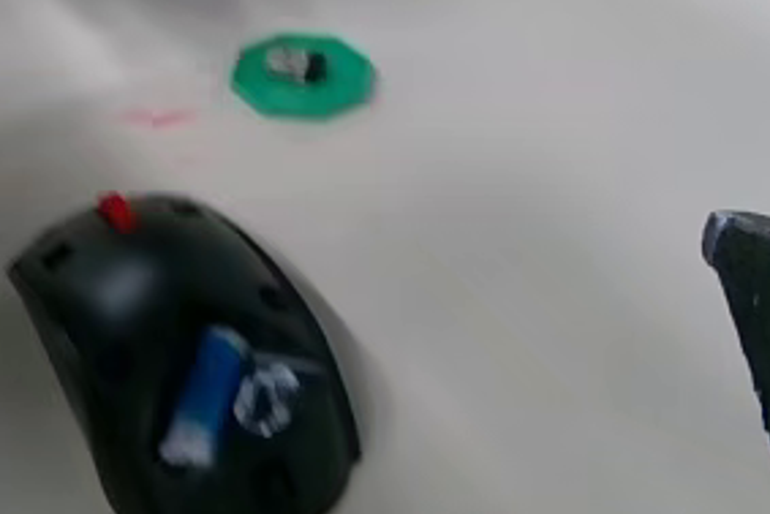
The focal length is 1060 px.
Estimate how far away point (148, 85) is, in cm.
35.6
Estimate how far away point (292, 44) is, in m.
0.366
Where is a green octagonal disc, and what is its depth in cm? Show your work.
Pixel: (314, 80)
Edge pixels: (232, 76), (374, 76)
Apparent size = 374 - 232 = 142 px
Actual size: about 4.7 cm
Depth = focal length * actual size / apparent size = 1060 * 4.7 / 142 = 35.1 cm
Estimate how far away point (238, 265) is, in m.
0.255
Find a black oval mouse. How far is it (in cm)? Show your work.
Pixel: (194, 360)
Edge pixels: (79, 420), (314, 317)
Apparent size = sqrt((314 - 79)^2 + (420 - 317)^2) = 257 px
Actual size: about 5.8 cm
Depth = focal length * actual size / apparent size = 1060 * 5.8 / 257 = 23.9 cm
